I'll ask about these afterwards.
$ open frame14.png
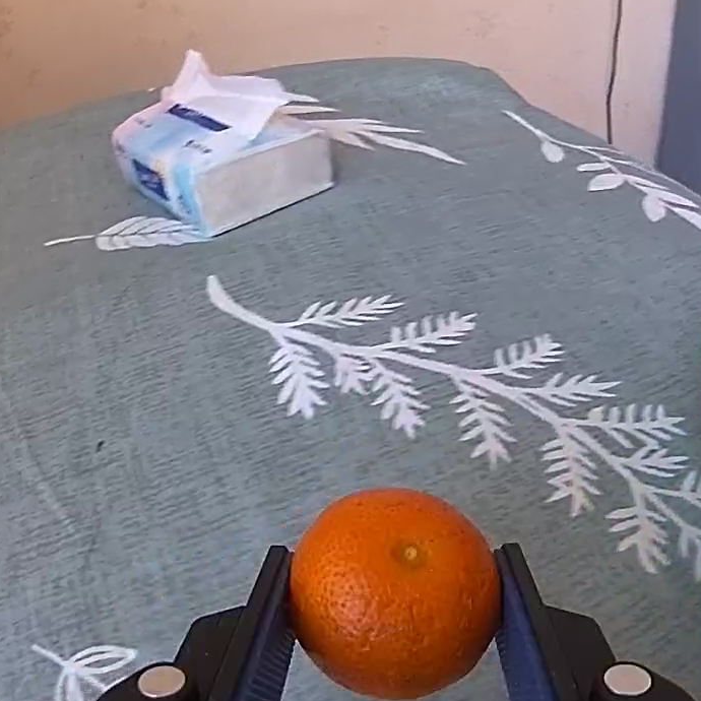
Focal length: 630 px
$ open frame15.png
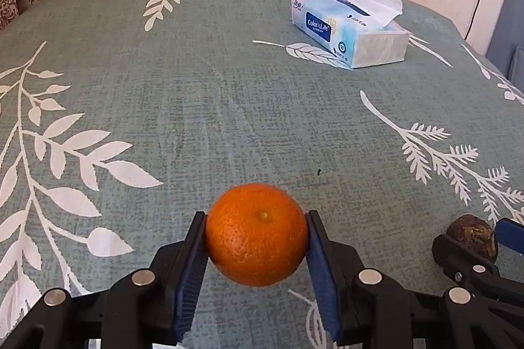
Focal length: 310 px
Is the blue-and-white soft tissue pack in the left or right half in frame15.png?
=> Right
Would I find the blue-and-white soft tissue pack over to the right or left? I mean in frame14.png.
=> Left
